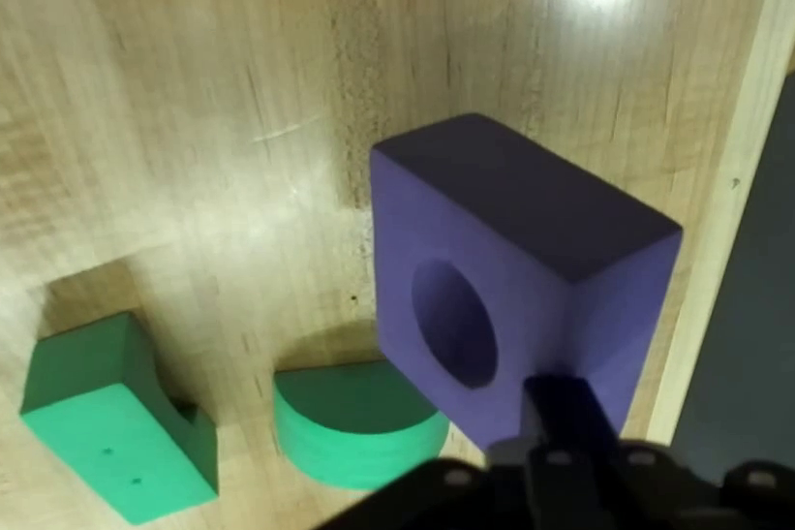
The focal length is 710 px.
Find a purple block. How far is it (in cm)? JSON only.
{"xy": [527, 292], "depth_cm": 15.8}
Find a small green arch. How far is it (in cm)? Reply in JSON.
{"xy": [112, 455], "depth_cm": 25.5}
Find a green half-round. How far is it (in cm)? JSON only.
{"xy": [355, 455], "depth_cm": 28.4}
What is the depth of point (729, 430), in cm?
225.1
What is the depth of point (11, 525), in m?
0.32
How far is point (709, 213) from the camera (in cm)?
30.8
